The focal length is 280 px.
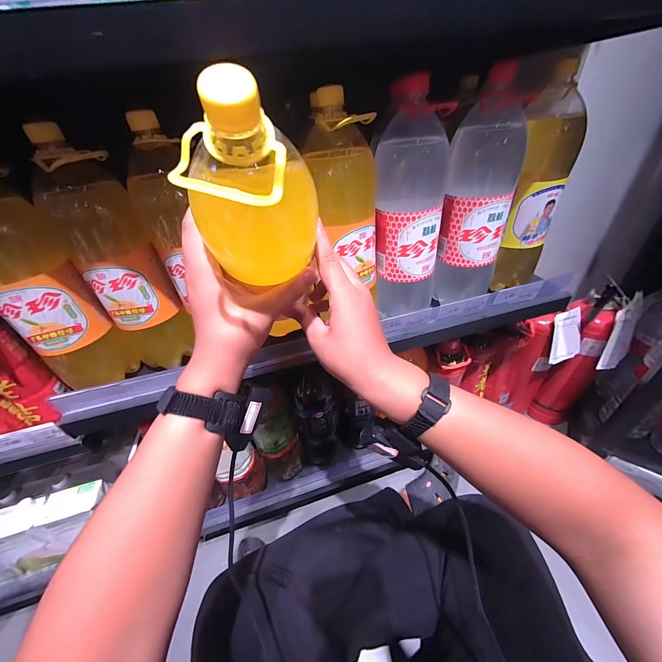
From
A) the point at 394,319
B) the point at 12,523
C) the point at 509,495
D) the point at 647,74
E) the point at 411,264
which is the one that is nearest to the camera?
the point at 509,495

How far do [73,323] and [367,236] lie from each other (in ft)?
1.36

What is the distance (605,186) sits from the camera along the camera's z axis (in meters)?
0.77

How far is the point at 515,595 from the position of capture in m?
0.43

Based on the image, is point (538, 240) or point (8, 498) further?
point (8, 498)

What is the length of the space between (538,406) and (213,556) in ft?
3.55

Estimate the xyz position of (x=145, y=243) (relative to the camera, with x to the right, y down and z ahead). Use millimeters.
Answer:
(-250, -117, 378)

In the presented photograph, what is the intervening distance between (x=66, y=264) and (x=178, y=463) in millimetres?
322

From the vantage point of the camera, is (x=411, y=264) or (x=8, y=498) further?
(x=8, y=498)

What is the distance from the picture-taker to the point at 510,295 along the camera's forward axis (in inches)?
20.43

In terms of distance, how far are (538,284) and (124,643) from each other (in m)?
0.69

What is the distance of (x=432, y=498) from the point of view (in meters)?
0.69

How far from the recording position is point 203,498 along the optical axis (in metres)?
0.25

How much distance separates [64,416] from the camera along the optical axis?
429 mm

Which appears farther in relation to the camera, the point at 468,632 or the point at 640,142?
the point at 640,142

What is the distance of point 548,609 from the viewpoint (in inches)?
16.75

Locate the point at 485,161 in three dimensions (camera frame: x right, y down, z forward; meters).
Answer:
(0.216, -0.236, 0.392)

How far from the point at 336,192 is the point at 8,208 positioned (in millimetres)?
378

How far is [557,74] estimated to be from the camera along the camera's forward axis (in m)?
0.40

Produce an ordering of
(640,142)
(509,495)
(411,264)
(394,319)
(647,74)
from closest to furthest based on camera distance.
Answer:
1. (509,495)
2. (411,264)
3. (394,319)
4. (647,74)
5. (640,142)

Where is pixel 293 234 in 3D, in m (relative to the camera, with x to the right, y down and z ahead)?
(-0.031, -0.080, 0.232)

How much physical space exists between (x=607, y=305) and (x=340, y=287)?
0.79m

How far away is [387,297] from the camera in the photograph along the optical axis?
1.595 ft
